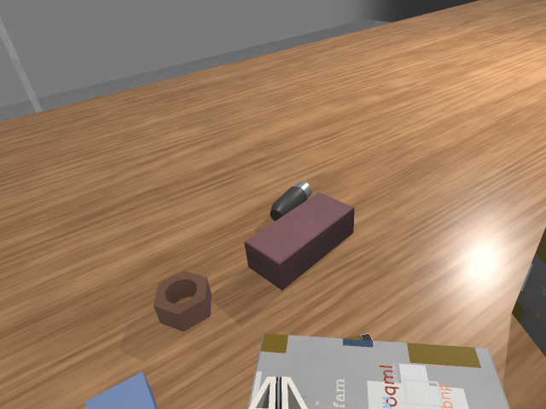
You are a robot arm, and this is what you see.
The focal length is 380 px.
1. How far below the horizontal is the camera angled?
34°.
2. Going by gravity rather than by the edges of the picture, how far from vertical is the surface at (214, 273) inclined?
90°.
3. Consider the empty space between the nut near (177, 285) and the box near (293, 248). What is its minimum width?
0.03 metres.
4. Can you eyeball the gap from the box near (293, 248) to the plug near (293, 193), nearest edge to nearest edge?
0.01 metres.
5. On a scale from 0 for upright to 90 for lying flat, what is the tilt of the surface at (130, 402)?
90°.
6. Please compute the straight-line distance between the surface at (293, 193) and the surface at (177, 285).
0.12 metres.
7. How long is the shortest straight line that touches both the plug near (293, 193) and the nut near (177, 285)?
0.08 metres.
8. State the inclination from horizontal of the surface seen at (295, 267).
90°.
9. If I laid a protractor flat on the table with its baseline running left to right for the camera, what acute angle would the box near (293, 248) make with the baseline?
44°.
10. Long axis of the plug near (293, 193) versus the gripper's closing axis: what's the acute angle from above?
57°.
